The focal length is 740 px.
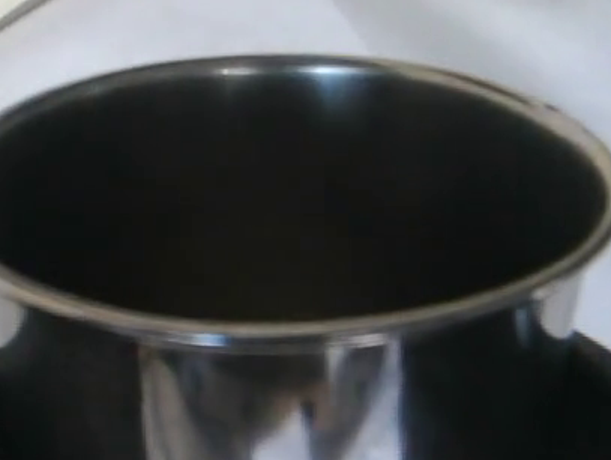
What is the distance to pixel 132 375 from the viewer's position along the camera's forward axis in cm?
6.8

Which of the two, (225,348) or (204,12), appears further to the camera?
(204,12)

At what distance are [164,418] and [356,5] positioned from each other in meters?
0.489

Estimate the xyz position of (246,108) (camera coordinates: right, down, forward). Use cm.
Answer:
(-1.0, -2.1, 12.8)

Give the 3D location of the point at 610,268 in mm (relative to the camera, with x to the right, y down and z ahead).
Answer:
(200, 25, 509)

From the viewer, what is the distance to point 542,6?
545 mm

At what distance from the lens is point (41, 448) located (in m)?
0.086

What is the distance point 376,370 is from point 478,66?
492 millimetres

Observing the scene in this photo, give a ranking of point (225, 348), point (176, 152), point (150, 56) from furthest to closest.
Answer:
point (150, 56) → point (176, 152) → point (225, 348)

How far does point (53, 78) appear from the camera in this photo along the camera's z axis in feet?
1.601

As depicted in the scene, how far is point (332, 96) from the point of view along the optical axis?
129 mm

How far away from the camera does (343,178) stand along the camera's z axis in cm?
13.2

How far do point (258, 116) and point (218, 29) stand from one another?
0.395 meters

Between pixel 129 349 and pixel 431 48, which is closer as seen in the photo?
pixel 129 349

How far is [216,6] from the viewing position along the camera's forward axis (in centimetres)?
50.5

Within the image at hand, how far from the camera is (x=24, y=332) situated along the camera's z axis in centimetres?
7.7

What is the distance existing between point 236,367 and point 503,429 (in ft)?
0.115

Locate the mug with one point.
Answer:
(282, 223)
